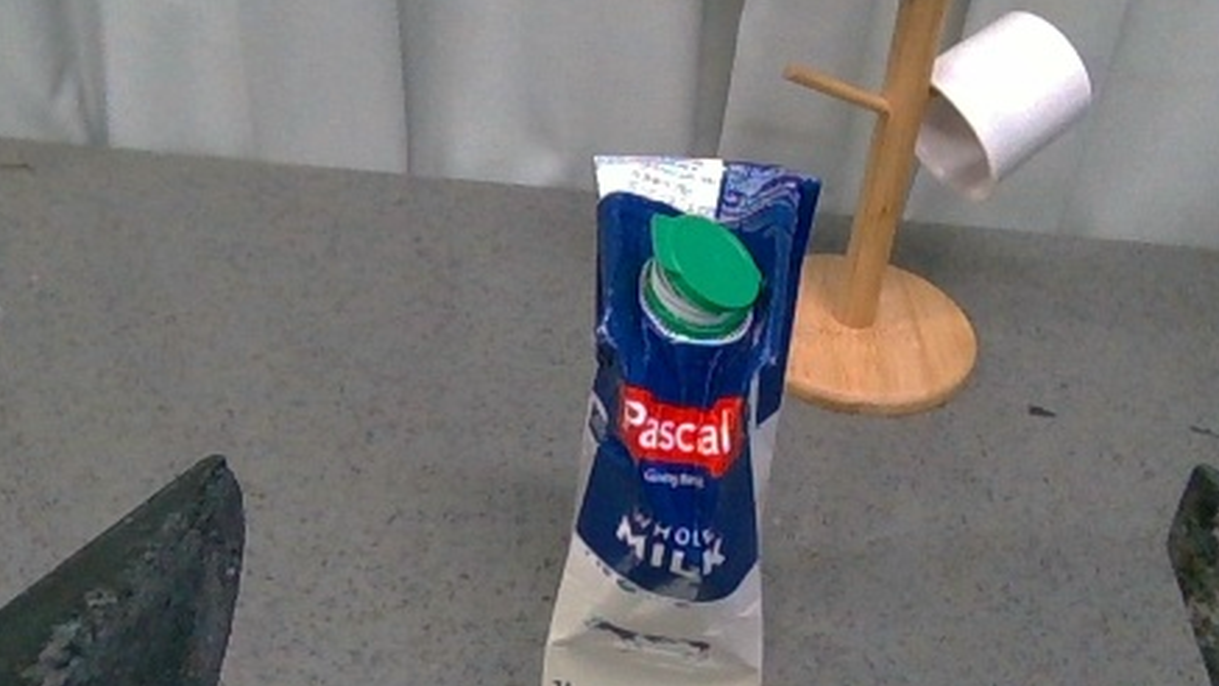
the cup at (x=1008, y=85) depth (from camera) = 20.3 inches.
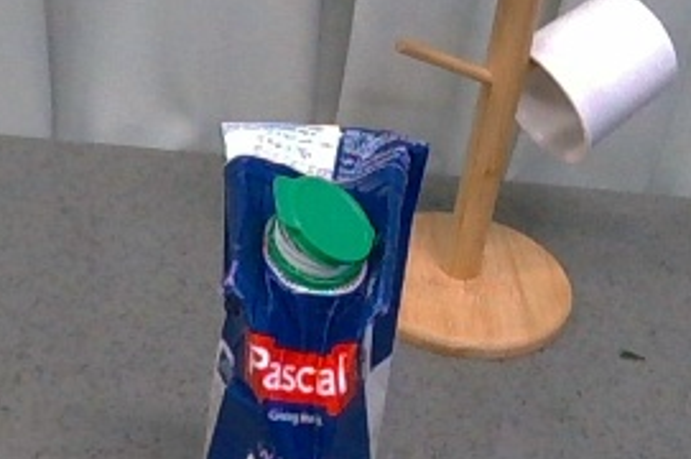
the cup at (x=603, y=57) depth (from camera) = 20.3 inches.
